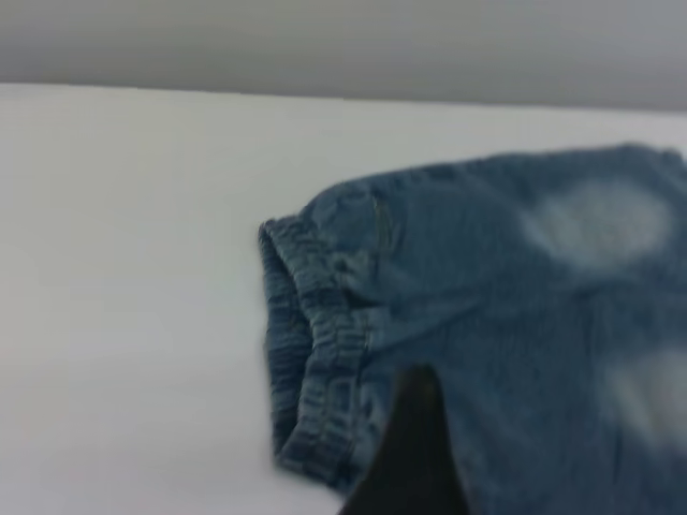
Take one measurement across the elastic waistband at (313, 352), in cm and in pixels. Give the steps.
True size ≈ 7.2 cm
Endpoints: (268, 355), (364, 349)
Size in the image = √((364 − 268)² + (355 − 349)²) = 96 px
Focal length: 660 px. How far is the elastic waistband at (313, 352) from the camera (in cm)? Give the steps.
Depth = focal length × true size / size in the image = 660 × 7.2 / 96 = 49.5 cm
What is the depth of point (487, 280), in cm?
55.7
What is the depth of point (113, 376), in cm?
47.1
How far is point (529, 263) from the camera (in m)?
0.574
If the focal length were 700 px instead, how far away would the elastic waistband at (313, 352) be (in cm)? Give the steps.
Depth = focal length × true size / size in the image = 700 × 7.2 / 96 = 52.5 cm
